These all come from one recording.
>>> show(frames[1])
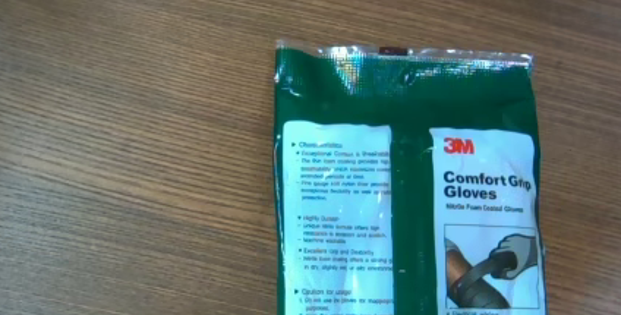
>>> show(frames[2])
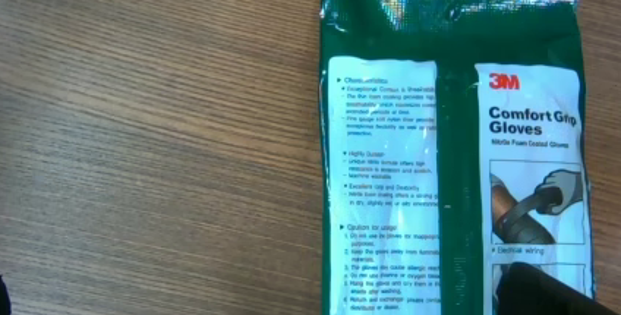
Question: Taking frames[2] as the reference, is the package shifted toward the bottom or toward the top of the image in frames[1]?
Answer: toward the bottom

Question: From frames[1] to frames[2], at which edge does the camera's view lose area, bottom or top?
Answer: top

